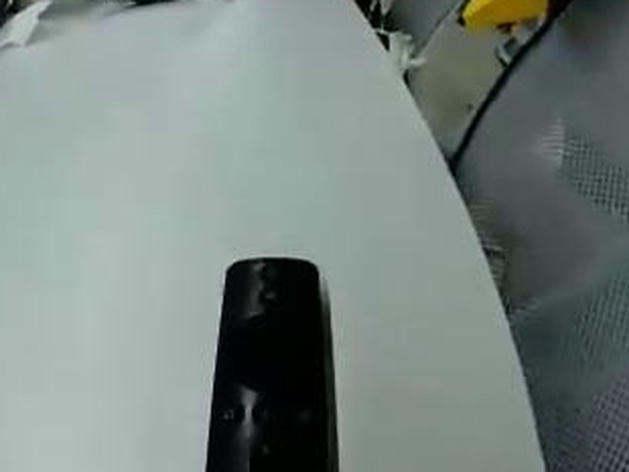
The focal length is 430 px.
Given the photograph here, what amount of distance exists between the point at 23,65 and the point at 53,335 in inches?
13.36

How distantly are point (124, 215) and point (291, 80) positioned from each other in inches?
7.65

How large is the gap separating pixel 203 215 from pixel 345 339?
0.300ft

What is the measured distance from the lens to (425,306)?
7.27 inches

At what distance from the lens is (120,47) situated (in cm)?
36.2

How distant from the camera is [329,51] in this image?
39.6 cm

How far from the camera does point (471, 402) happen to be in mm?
154

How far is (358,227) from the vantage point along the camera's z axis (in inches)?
8.42

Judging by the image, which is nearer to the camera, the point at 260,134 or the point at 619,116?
the point at 619,116

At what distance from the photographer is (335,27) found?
0.468 meters

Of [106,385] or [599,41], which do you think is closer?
[106,385]

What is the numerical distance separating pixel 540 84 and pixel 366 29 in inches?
12.49

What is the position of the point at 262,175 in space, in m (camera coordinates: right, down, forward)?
(-0.028, -0.034, 0.233)

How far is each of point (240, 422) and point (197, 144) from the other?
0.181m

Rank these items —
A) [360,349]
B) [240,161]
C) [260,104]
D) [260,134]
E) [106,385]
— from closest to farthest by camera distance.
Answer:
[106,385], [360,349], [240,161], [260,134], [260,104]

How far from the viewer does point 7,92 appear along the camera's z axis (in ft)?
0.945

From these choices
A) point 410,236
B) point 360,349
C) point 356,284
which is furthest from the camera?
point 410,236

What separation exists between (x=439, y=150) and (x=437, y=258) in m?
0.120

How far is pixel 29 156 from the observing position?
0.735 feet

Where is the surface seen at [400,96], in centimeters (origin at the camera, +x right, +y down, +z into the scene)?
(7.3, -11.9, 34.3)

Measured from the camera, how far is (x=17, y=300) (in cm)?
15.1

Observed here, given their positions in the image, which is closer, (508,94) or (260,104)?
(508,94)

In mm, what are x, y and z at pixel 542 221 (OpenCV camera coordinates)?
(118, -11, 201)
